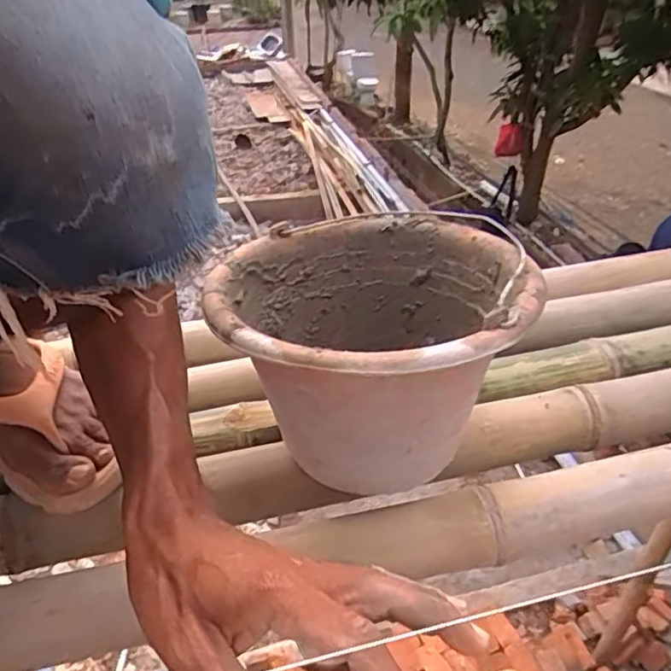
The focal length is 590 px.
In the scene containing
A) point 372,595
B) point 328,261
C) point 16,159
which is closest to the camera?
point 16,159

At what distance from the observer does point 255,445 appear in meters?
0.545

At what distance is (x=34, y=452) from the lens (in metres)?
0.470

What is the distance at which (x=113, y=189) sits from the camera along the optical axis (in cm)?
21.3

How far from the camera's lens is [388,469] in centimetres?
44.5

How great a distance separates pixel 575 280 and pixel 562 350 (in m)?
0.159

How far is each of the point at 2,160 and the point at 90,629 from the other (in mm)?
356

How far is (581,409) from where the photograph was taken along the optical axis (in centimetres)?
55.6

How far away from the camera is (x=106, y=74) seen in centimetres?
20.0

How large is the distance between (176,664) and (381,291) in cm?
36.9

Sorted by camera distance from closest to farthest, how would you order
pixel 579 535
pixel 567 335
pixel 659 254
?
pixel 579 535, pixel 567 335, pixel 659 254

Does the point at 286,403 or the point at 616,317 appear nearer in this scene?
the point at 286,403

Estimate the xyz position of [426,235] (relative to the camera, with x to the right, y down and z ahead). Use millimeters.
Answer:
(84, -92, 539)

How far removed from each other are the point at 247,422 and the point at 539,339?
1.128 ft

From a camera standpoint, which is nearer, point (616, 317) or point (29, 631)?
point (29, 631)

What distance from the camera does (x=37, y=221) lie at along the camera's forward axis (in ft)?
0.720

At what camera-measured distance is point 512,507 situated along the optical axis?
0.481 m

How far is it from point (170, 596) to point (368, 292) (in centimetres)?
34.6

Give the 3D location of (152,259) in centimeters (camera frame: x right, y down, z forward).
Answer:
(-7.4, -3.0, 23.5)

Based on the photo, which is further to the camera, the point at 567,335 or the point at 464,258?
the point at 567,335

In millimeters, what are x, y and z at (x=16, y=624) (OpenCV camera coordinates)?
(-226, 205, 415)

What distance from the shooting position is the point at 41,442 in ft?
1.548

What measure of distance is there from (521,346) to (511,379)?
78mm
